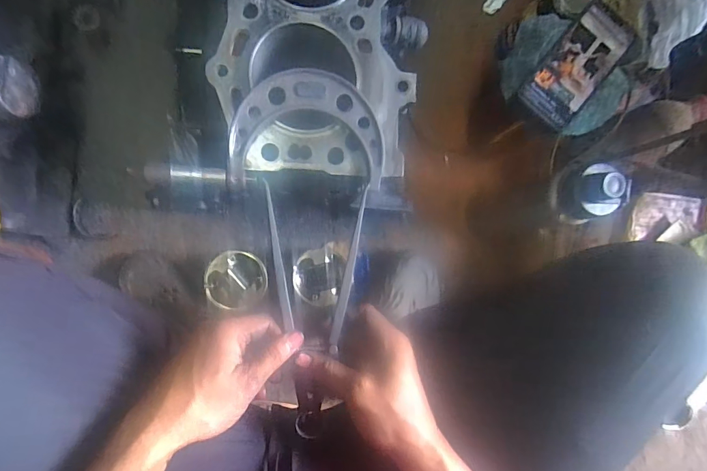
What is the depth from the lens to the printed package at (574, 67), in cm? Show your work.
Edge pixels: (616, 18), (534, 119)
Actual size across the line of sight ≈ 16.4 cm
Size in the image = sqrt((616 - 534)^2 + (119 - 18)^2) = 130 px
Focal length ≈ 410 px
Depth = focal length * actual size / size in the image = 410 * 16.4 / 130 = 51.7 cm
